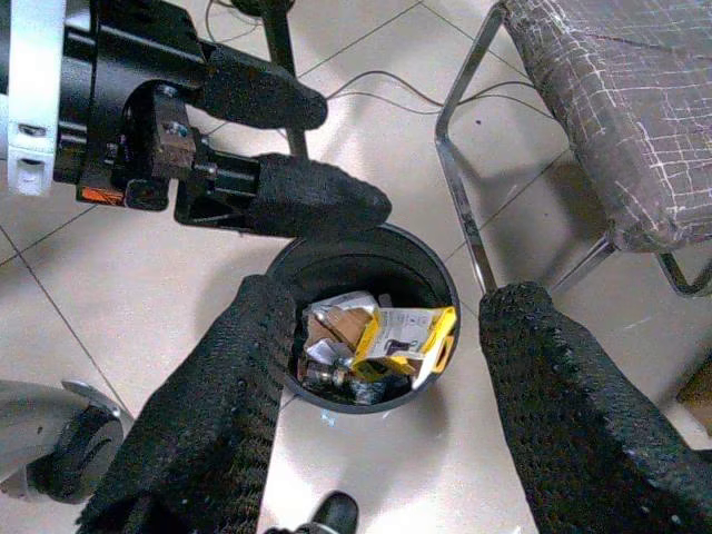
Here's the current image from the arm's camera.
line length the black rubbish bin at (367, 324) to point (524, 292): 0.562 metres
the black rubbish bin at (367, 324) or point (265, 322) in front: point (265, 322)
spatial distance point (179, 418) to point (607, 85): 0.520 metres
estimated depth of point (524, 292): 0.095 metres
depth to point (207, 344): 0.073 metres
